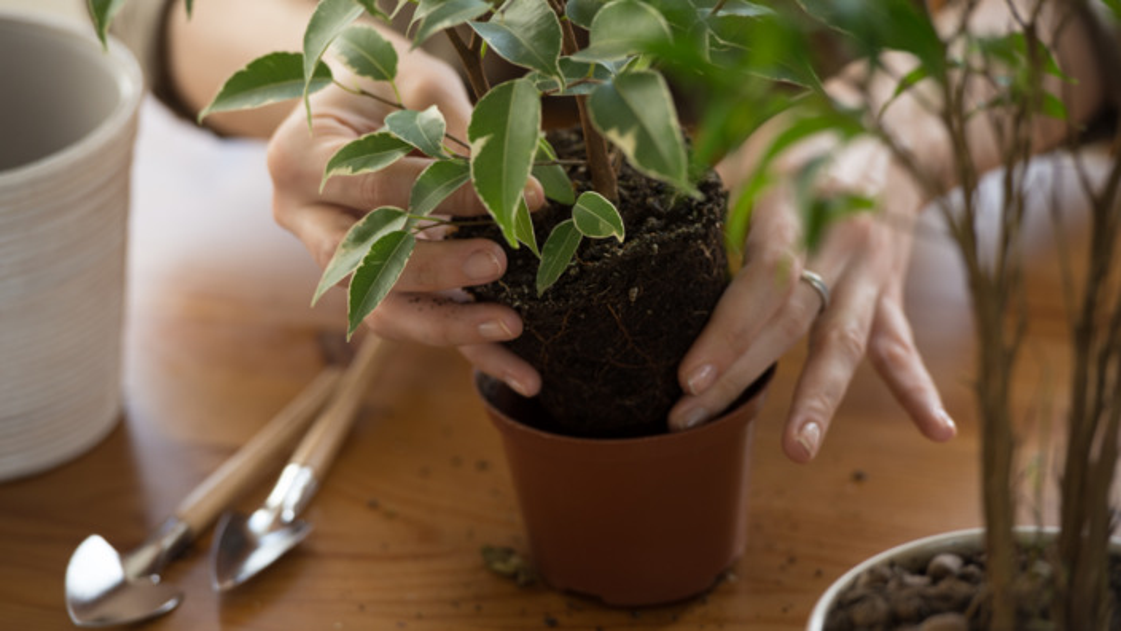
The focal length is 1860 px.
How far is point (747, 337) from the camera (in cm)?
73.2
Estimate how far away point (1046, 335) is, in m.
0.92
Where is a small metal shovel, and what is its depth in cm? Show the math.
Location: (139, 568)
Endpoints: (75, 622), (339, 376)
Size in the image = √((339 − 75)² + (622 − 376)²) = 361 px
Real size ≈ 15.6 cm
Depth = focal length × real size ÷ size in the image = 1860 × 15.6 ÷ 361 = 80.4 cm
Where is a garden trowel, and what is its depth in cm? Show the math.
Location: (293, 485)
Endpoints: (220, 590), (382, 344)
Size in the image = √((382 − 220)² + (590 − 344)²) = 295 px
Real size ≈ 13.1 cm
Depth = focal length × real size ÷ size in the image = 1860 × 13.1 ÷ 295 = 82.6 cm
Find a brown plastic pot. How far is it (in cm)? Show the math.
Location: (631, 501)
Endpoints: (516, 485), (746, 520)
Size in the image = √((746 − 516)² + (520 − 485)²) = 233 px
Real size ≈ 9.4 cm
Depth = focal length × real size ÷ size in the image = 1860 × 9.4 ÷ 233 = 75.0 cm
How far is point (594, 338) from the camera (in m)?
0.71
